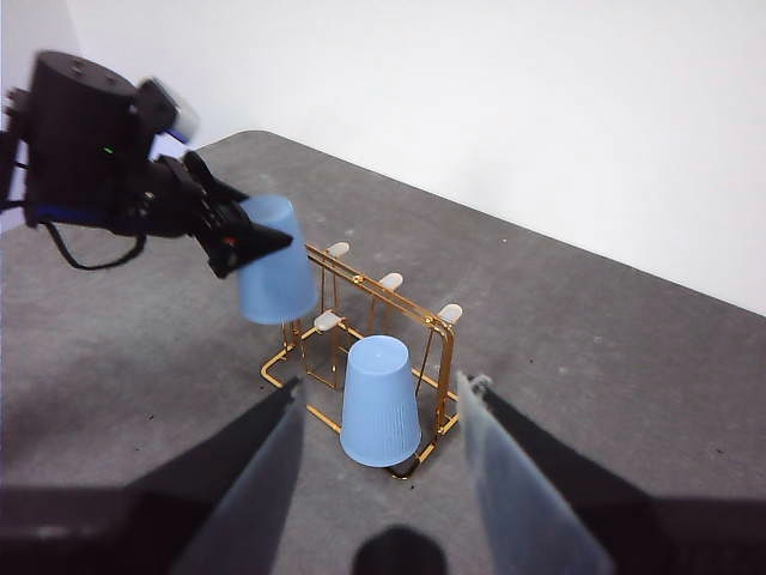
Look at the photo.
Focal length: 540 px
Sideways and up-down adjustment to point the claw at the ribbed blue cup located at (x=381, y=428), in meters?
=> 0.010 metres left, 0.228 metres down
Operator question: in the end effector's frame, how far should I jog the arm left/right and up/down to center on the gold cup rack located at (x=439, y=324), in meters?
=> 0.045 metres right, 0.141 metres down
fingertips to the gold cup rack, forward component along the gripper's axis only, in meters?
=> 0.335 metres
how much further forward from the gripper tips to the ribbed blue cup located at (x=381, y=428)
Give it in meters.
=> 0.297 metres
